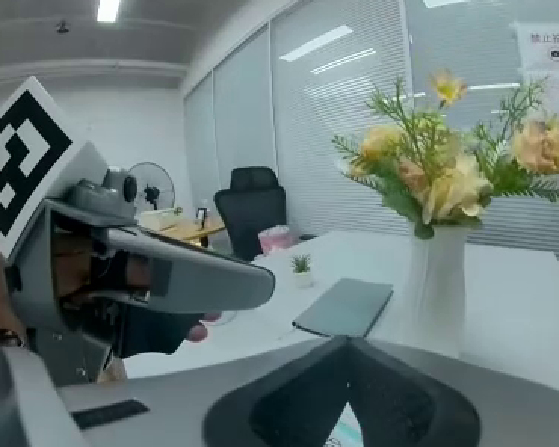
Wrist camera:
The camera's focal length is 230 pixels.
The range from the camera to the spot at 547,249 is 52.0 cm.
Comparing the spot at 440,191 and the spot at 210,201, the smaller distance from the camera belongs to the spot at 440,191.
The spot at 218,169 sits 251.6 cm from the camera.
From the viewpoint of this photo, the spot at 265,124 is 178.6 cm away.
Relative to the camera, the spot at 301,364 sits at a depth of 8.0 cm.
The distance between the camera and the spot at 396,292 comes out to 47.6 cm.
